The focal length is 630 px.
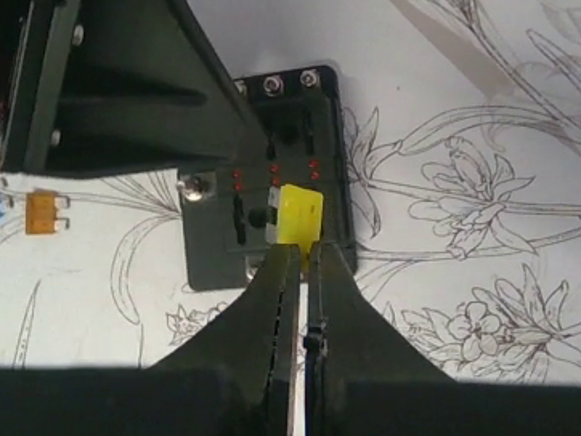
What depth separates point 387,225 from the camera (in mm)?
248

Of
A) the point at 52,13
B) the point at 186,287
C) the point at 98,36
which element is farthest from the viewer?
the point at 186,287

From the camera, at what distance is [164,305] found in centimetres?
27.2

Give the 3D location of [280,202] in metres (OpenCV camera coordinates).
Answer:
(-0.002, -0.004, 0.149)

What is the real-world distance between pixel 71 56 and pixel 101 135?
0.088 ft

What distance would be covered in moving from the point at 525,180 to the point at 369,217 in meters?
0.06

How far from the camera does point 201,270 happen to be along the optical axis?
25.6 cm

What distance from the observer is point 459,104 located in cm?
24.1

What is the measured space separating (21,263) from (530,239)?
21.9cm

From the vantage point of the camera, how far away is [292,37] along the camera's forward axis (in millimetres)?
256

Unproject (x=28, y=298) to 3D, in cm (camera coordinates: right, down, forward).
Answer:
(-11.8, 3.6, 28.9)

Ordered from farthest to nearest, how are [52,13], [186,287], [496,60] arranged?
1. [186,287]
2. [496,60]
3. [52,13]

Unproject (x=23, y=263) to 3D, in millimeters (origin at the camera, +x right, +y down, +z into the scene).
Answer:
(-121, 20, 289)

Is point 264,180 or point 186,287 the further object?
point 186,287

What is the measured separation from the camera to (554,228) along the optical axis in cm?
23.3

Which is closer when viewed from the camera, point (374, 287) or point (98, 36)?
point (98, 36)

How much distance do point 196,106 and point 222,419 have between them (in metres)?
0.16

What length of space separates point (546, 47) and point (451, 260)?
0.09 metres

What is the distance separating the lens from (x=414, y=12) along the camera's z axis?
0.24 metres

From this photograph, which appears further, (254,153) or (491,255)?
(491,255)

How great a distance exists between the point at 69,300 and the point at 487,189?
0.18m

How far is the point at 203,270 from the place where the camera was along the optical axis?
256 mm

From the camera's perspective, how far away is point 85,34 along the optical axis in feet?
0.54
